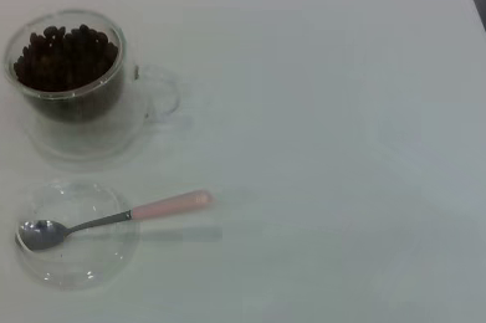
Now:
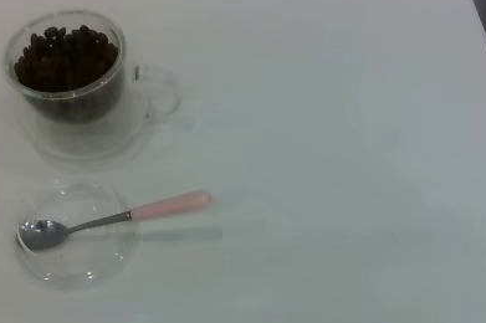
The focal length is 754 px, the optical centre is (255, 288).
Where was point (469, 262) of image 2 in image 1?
[469, 262]
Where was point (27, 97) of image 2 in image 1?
[27, 96]
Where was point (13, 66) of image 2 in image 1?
[12, 65]
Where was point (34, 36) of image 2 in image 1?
[33, 35]
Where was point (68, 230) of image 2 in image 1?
[68, 230]
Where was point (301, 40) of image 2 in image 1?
[301, 39]
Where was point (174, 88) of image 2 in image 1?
[174, 88]
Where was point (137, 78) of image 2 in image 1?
[137, 78]
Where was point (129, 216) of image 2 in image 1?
[129, 216]
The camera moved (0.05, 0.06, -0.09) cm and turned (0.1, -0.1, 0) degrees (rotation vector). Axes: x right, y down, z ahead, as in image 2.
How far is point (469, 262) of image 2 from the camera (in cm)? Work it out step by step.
In image 1: (469, 262)
Lens distortion: small
Without the rotation = (469, 262) rotated by (-0.1, 0.1, 0) degrees = (470, 263)
Parallax in x = 470 - 469 = 1 px, too small to triangulate
Estimated depth ~ 52.9 cm
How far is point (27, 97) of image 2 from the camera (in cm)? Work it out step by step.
In image 1: (27, 96)
Lens distortion: small
Without the rotation = (27, 96) rotated by (-0.1, 0.1, 0) degrees = (29, 98)
Parallax in x = 29 - 27 = 2 px, too small to triangulate
Estimated depth ~ 52.7 cm
